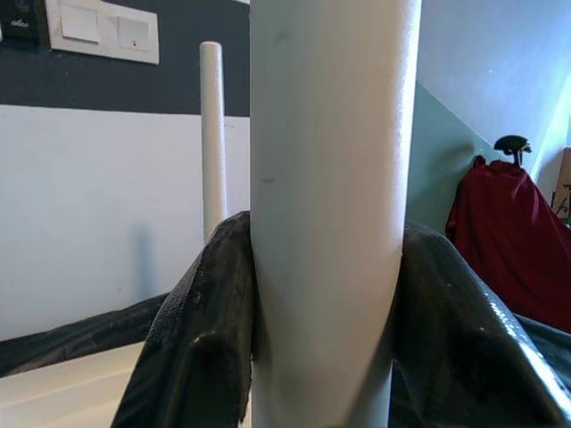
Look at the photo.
<question>Camera distance of pixel (332,276)? I need it in centimetres. No need to be exact.</question>
<answer>That's 7 cm.</answer>
<question>Camera-to-pixel (377,249) range? I need it in centimetres. No need to be exact.</question>
<answer>About 7 cm from the camera.</answer>
<question>What's the distance to pixel (293,185) from the camera position? I need it in centimetres. No need to be exact.</question>
<answer>I'd estimate 7 cm.</answer>
<question>How far back from the lens is pixel (332,54)? I need it in centimetres. No need to be exact.</question>
<answer>About 6 cm.</answer>
<question>From where this photo was taken, how far away is pixel (364,267)? I need it in centimetres. No need to be exact.</question>
<answer>It's roughly 7 cm from the lens.</answer>
